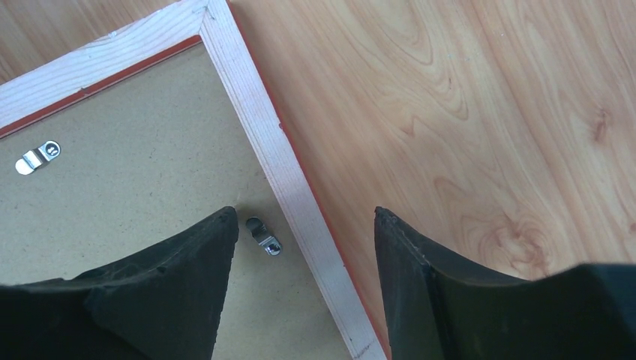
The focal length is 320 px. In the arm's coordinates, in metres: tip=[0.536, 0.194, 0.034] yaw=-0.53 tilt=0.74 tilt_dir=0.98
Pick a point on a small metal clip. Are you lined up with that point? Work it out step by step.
Small metal clip: pixel (268, 241)
Spot straight below the gripper: (301, 216)
Offset right in the image ≈ -0.017 m
Offset up in the image ≈ -0.013 m
Image right, in the arm's axes = (cos(yaw), sin(yaw)) = (cos(-0.53), sin(-0.53)) = (0.863, -0.506)
Image up, in the arm's axes = (-sin(yaw), cos(yaw)) = (0.506, 0.863)
Move = offset right × image right + offset up × image up = -0.017 × (0.863, -0.506) + (-0.013) × (0.506, 0.863) = (-0.021, -0.003) m
Target = tip + move = (0.536, 0.194) + (-0.021, -0.003) = (0.515, 0.191) m
Distance to move = √((-0.021)² + (-0.003)²) = 0.021 m
Lined up (within 0.02 m)? 0.021 ≥ 0.02, so no
